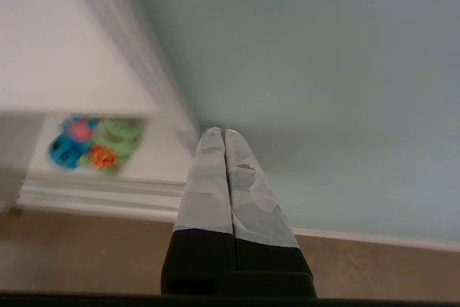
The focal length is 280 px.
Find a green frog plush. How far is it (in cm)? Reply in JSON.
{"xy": [118, 132], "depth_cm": 81.7}
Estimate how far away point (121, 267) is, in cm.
86.0
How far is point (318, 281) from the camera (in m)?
0.763
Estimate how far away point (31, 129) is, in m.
0.908
